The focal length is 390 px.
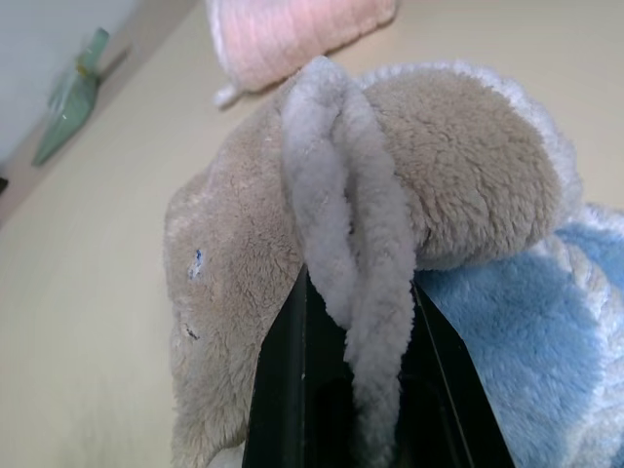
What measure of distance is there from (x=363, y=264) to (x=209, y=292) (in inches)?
2.65

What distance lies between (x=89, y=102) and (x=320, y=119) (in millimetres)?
538

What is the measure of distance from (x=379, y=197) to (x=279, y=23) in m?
0.228

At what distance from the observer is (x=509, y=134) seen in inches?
3.19

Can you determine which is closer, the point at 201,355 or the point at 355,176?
the point at 355,176

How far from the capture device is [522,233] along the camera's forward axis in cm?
7.8

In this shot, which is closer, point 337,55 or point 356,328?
point 356,328

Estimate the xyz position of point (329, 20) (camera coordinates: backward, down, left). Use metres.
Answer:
(-0.252, -0.140, -0.015)

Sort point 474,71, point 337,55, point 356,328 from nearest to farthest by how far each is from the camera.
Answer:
point 356,328, point 474,71, point 337,55

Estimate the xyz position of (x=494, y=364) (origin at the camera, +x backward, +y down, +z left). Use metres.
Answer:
(-0.090, 0.031, -0.044)

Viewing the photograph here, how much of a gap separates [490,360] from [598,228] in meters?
0.043

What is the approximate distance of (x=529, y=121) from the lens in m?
0.082

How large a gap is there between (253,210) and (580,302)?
87mm

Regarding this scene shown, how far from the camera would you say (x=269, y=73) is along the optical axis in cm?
27.4

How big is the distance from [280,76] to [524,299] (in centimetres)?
23.1

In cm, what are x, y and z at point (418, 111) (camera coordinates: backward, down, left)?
(-9.1, -2.9, -2.6)

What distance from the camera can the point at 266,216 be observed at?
0.358 ft

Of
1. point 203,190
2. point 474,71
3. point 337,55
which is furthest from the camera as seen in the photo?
point 337,55

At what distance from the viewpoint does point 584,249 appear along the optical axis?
0.094 m

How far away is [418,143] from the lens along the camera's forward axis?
85 millimetres

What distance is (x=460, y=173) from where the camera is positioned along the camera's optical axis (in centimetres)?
8.0

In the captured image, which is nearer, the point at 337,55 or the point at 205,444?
the point at 205,444

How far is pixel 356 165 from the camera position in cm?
7.5
